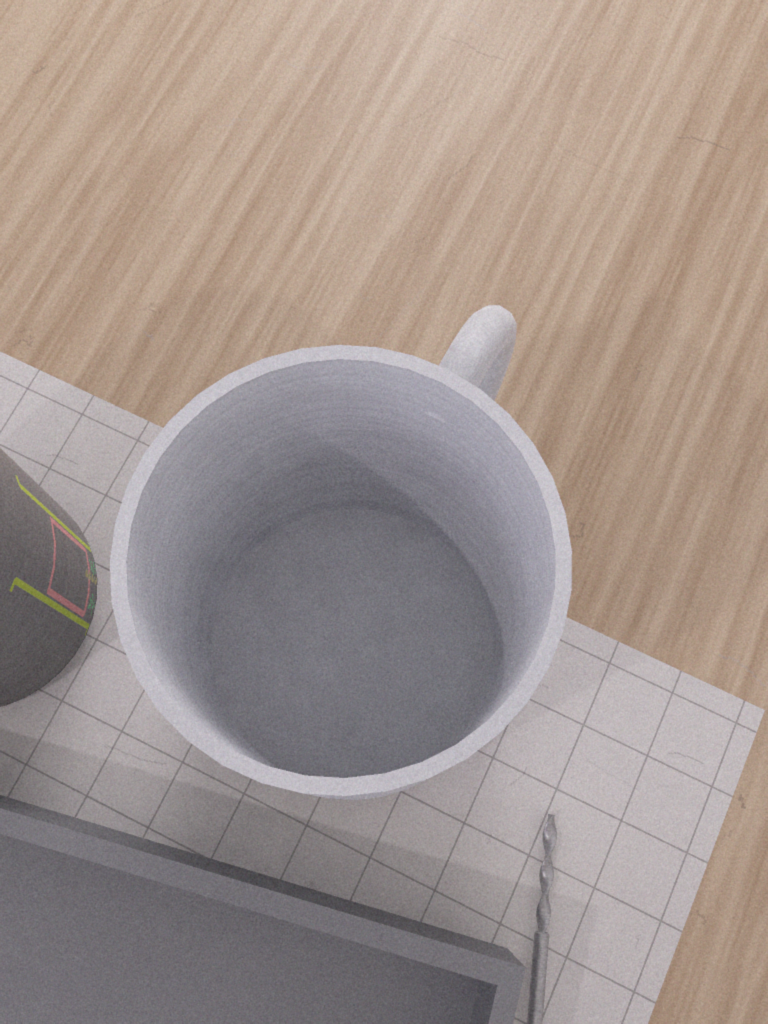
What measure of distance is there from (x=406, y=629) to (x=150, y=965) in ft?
0.364

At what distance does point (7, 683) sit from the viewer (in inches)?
10.45

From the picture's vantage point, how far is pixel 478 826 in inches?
11.10

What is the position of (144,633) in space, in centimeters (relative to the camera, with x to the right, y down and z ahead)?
(-4.5, 2.3, 19.5)

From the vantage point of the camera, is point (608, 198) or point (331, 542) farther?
point (608, 198)

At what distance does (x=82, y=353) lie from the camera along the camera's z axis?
320 mm

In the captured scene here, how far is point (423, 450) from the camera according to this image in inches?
9.47

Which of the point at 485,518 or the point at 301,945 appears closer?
the point at 485,518

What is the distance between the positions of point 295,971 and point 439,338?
18.7cm

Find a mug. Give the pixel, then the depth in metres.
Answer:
(344, 565), 0.298 metres

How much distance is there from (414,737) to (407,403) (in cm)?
10.8

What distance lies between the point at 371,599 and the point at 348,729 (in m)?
0.037

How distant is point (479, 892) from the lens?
27.7cm

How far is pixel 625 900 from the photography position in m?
0.277

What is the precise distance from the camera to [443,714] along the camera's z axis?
0.939 feet

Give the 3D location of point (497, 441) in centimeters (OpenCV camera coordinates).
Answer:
(2.3, -1.4, 20.5)

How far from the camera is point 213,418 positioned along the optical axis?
205mm
